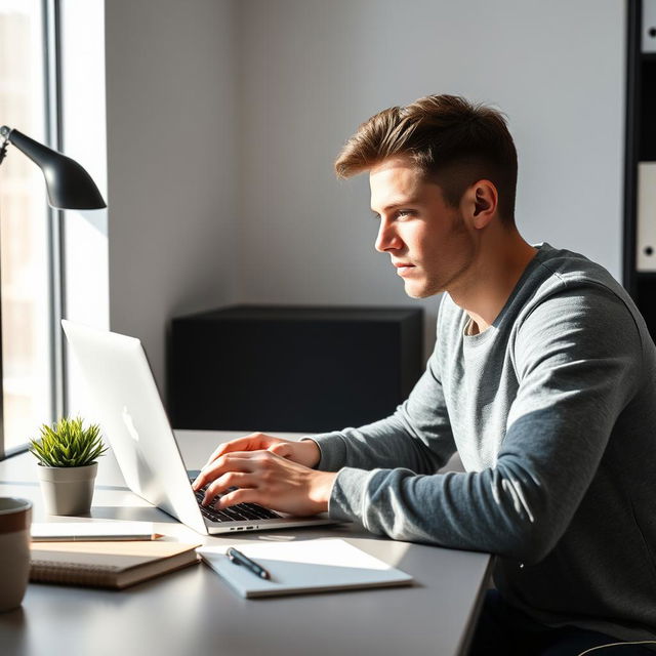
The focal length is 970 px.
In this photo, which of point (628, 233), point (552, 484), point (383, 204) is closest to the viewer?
point (552, 484)

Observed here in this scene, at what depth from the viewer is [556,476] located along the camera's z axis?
1052 millimetres

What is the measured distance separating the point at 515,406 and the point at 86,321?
130cm

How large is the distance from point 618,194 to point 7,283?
69.9 inches

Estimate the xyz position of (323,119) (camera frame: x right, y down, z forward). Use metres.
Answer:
(-0.01, -0.65, 3.02)

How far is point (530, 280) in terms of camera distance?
1286 millimetres

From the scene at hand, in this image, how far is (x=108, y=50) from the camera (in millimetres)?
2150

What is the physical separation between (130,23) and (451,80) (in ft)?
3.54

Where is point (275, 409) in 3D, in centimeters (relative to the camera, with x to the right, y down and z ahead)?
(-14, 21, 254)

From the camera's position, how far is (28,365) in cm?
215

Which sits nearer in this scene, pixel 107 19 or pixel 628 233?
pixel 107 19

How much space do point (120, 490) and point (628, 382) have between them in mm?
728

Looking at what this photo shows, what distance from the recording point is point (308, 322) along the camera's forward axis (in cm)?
252

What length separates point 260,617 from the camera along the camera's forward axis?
0.92 meters

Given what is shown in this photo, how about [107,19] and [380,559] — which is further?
[107,19]

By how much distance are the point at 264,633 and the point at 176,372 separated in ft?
5.65

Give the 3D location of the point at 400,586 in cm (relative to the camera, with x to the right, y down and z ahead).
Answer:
(8, 27, 101)

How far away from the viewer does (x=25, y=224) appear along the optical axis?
6.99 feet

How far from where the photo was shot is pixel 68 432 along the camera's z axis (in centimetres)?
128

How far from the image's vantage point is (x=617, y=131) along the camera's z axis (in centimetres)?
287

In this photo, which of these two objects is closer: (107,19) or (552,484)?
(552,484)

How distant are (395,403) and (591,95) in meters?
1.14

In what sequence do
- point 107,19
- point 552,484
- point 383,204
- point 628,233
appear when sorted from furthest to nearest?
point 628,233 → point 107,19 → point 383,204 → point 552,484
